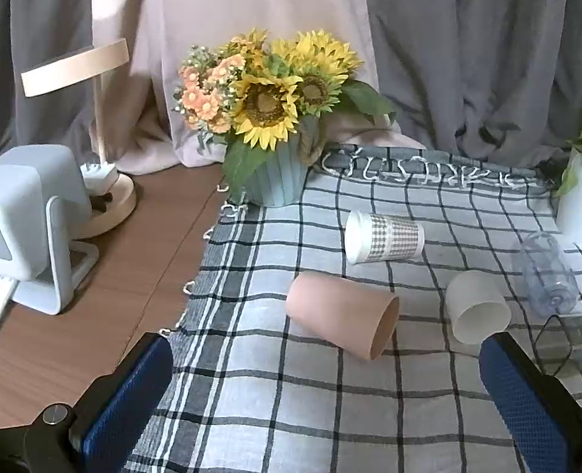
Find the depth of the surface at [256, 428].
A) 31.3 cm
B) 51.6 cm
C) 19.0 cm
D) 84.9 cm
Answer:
A) 31.3 cm
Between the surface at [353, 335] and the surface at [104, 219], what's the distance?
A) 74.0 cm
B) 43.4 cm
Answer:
B) 43.4 cm
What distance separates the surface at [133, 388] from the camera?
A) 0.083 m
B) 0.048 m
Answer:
A) 0.083 m
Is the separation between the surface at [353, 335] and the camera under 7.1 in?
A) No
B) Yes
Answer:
A) No
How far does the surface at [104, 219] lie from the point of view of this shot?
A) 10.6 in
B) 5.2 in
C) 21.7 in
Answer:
C) 21.7 in
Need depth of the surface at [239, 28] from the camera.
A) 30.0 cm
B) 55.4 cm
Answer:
B) 55.4 cm
